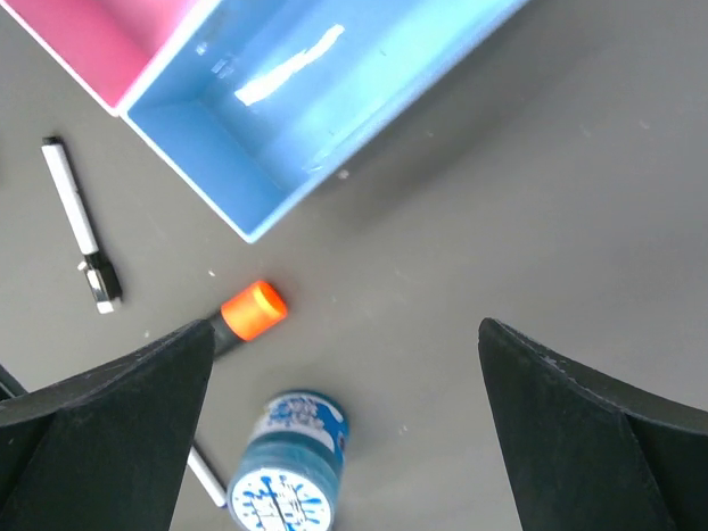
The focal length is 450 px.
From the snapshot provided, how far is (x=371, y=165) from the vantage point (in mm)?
247

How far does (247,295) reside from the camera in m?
0.272

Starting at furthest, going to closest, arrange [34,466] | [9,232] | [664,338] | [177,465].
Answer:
[9,232] → [664,338] → [177,465] → [34,466]

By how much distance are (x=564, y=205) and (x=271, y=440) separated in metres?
0.215

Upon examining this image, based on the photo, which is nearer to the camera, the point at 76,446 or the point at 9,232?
the point at 76,446

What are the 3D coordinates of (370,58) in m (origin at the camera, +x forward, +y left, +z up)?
(0.226, -0.008, 0.105)

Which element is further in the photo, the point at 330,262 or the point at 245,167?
the point at 330,262

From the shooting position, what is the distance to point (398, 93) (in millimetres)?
230

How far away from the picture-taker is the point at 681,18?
0.673 ft

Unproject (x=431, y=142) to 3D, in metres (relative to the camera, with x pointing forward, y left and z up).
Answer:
(0.239, -0.042, 0.066)

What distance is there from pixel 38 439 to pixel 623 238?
270 millimetres

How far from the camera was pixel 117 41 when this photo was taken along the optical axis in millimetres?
218

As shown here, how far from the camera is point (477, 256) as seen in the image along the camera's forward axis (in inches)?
10.20

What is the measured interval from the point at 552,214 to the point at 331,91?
0.137m

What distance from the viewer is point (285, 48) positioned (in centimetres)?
22.9

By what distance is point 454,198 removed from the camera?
0.815 feet

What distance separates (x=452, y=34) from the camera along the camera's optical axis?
217 millimetres

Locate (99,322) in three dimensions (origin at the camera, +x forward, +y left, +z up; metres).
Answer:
(0.308, 0.177, -0.040)

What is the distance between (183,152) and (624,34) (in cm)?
21.3

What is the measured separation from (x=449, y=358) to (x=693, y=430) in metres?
0.229

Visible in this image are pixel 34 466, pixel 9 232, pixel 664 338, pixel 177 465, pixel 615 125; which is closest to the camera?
pixel 34 466

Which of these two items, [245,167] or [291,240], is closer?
[245,167]
